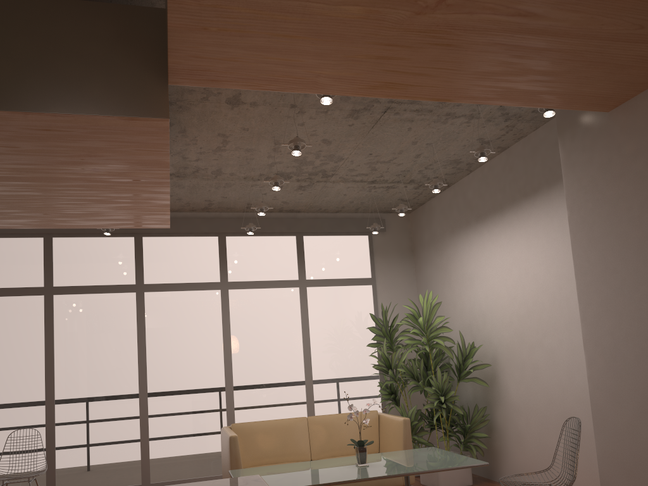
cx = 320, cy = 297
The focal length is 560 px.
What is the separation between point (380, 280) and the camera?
7.64m

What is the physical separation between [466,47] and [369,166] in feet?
10.8

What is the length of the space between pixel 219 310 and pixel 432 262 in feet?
9.22

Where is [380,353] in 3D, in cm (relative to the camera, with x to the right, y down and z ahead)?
(71, 66, 661)

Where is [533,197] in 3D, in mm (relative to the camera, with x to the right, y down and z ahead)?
(2004, -938, 5231)

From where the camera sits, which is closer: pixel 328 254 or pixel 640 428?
pixel 640 428

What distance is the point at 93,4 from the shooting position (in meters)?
2.68

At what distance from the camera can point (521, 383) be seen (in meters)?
5.52

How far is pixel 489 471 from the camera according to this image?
614cm

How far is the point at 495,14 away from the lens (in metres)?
2.33

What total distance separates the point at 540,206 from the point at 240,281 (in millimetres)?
3697

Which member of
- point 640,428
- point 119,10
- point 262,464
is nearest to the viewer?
point 119,10

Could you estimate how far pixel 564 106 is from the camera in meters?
3.28

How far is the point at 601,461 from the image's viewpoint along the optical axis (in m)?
3.56

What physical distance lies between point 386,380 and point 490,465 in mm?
1537

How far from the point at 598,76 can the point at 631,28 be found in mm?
440

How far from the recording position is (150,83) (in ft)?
8.85

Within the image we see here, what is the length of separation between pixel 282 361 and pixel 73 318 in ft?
8.39

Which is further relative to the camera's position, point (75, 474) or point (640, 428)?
point (75, 474)

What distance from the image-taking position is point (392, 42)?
2.49 m

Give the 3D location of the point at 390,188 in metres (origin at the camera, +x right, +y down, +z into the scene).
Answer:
(0.84, -1.30, 6.65)

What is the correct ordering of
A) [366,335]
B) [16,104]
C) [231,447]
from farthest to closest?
[366,335], [231,447], [16,104]

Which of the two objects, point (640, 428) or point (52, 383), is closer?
point (640, 428)
